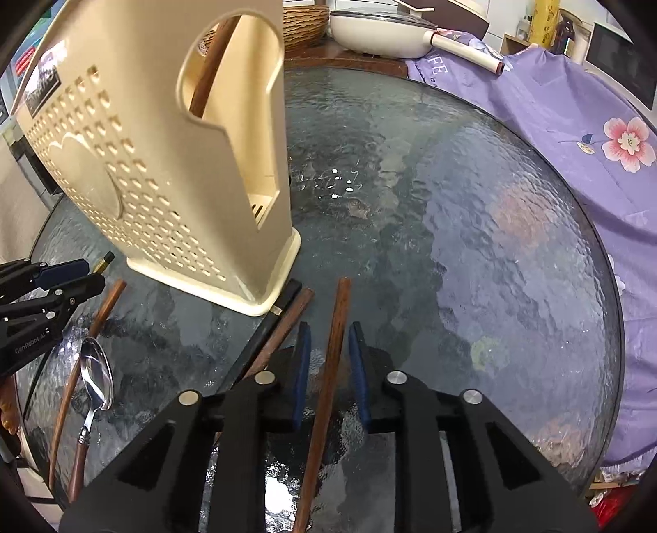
(1) Need to know the nearer one: the surface at (466, 354) or the surface at (141, 286).
Solution: The surface at (466, 354)
(2) Please tell me the depth of the surface at (487, 239) as seen from the camera.
Solution: 167 mm
(3) Given the surface at (329, 269) and the surface at (472, 81), return the one closer to the camera.
Solution: The surface at (329, 269)
(4) Is it the surface at (384, 423) or the surface at (168, 269) that's closer to the camera?
Solution: The surface at (384, 423)
(5) Estimate the real-world distance between the surface at (168, 269) and the surface at (141, 286).
Solution: 46 mm
